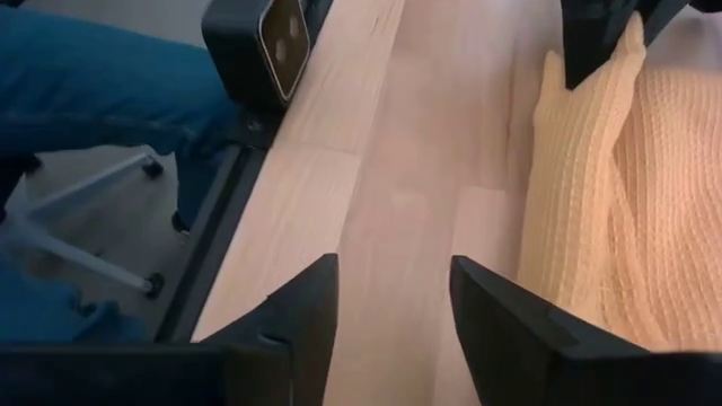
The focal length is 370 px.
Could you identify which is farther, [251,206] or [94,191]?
[94,191]

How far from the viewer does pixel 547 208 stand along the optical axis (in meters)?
0.158

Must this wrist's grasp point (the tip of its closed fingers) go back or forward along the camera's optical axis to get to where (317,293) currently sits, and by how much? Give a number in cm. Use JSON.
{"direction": "back", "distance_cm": 3.3}

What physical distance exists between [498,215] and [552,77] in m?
0.090

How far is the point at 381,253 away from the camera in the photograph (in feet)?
0.503

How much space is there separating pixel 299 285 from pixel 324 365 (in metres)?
0.021

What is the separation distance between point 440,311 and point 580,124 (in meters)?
0.110

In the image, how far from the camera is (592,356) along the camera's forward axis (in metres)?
0.052

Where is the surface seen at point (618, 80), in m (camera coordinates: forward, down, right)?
(0.170, -0.059, 0.121)

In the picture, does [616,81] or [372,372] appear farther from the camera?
[616,81]

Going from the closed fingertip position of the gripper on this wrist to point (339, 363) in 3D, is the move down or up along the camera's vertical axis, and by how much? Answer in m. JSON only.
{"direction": "down", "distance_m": 0.040}

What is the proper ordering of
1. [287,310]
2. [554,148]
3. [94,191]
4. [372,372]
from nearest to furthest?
[287,310], [372,372], [554,148], [94,191]

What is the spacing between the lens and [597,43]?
177 millimetres

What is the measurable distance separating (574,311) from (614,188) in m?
0.064

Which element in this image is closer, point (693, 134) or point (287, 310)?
point (287, 310)

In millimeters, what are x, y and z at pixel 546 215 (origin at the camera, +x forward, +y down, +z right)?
(156, 5, 79)

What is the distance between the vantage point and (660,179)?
0.166m

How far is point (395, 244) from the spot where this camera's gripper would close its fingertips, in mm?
46

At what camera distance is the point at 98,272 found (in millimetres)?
815

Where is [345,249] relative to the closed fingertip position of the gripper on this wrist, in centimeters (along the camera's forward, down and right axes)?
(4.5, 0.0, -1.7)

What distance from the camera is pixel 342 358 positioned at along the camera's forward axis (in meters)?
0.135

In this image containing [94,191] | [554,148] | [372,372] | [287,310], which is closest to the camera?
[287,310]

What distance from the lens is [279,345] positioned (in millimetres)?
56

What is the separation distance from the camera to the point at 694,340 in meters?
0.136

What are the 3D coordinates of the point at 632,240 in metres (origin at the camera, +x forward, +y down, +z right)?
(0.153, 0.015, 0.114)

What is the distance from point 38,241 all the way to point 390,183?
3.220 feet

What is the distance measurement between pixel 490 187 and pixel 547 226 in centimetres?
2.9
